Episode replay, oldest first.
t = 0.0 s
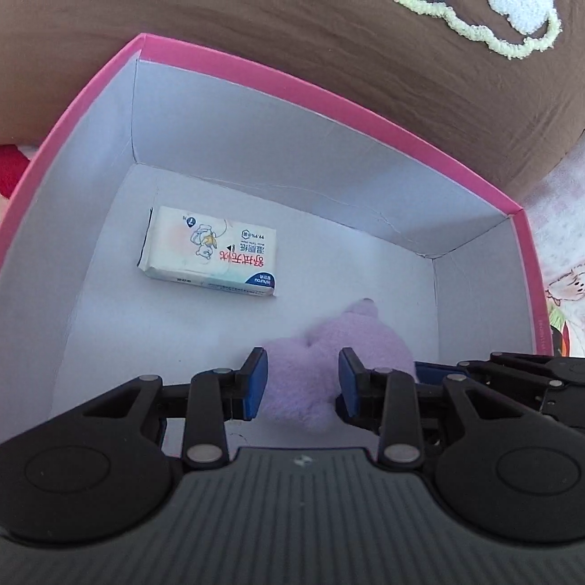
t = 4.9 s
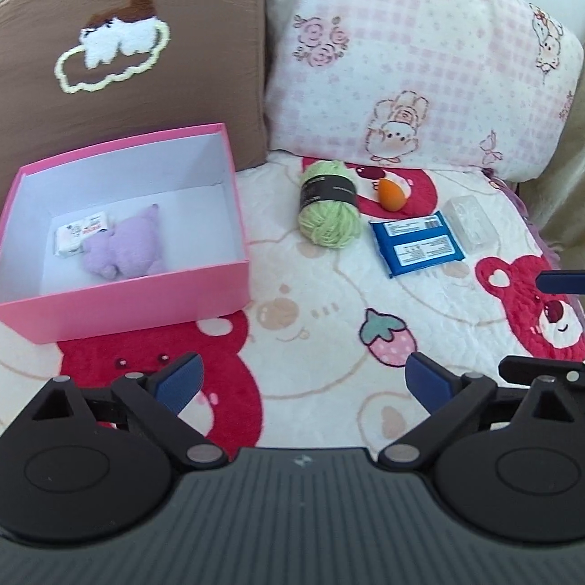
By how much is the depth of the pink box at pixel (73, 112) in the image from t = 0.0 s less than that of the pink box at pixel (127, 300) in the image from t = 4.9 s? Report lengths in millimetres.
186 millimetres.
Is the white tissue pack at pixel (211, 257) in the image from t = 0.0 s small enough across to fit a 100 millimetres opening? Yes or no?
Yes.
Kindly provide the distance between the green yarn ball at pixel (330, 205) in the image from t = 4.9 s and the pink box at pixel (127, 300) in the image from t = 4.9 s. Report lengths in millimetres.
247 millimetres.
